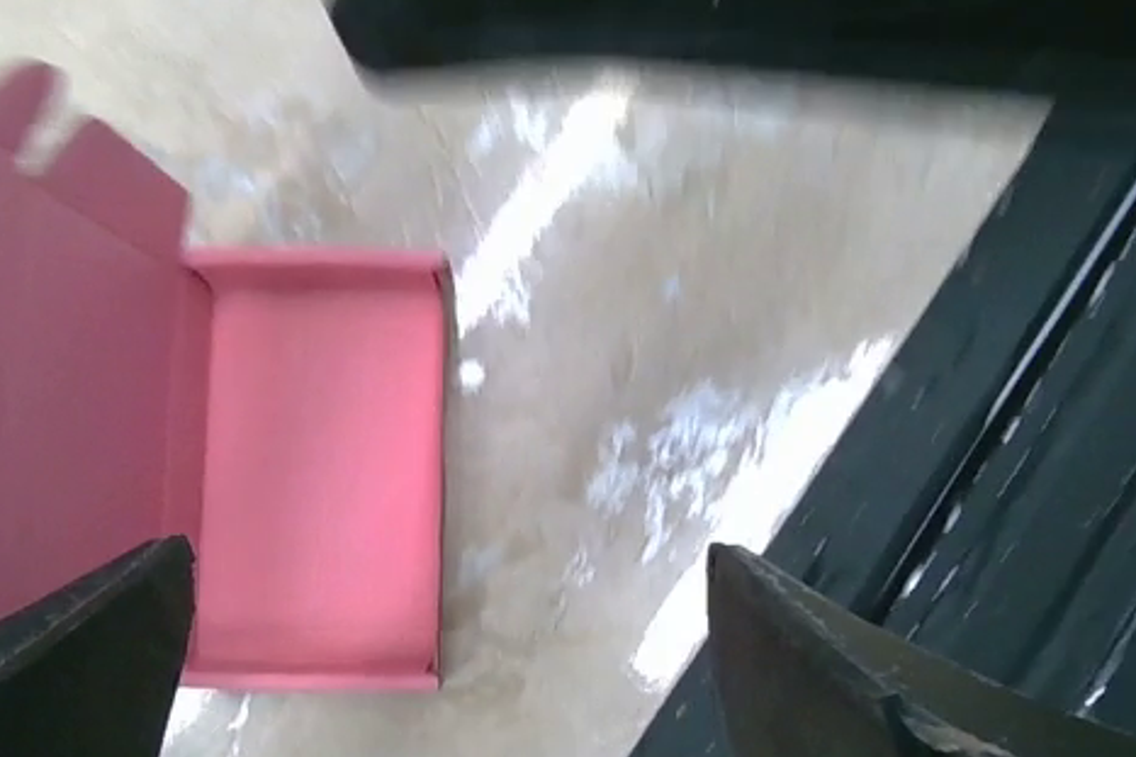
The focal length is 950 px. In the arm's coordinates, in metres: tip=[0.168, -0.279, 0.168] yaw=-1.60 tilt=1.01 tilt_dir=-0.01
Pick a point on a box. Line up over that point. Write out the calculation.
Box: pixel (315, 456)
Going straight down, the gripper lands at: (481, 562)
Offset right in the picture ≈ -0.054 m
Offset up in the picture ≈ 0.033 m
Picture right, in the arm's axes = (cos(yaw), sin(yaw)) = (cos(-1.60), sin(-1.60)) = (-0.029, -1.000)
Picture up, in the arm's axes = (-sin(yaw), cos(yaw)) = (1.000, -0.029)
Move = offset right * picture right + offset up * picture up = -0.054 * (-0.029, -1.000) + 0.033 * (1.000, -0.029) = (0.035, 0.053) m
Target = tip + move = (0.168, -0.279) + (0.035, 0.053) = (0.203, -0.226) m
Length of the move = sqrt(0.035^2 + 0.053^2) = 0.064 m
Lined up before moving (within 0.02 m)? 0.064 >= 0.02, so no
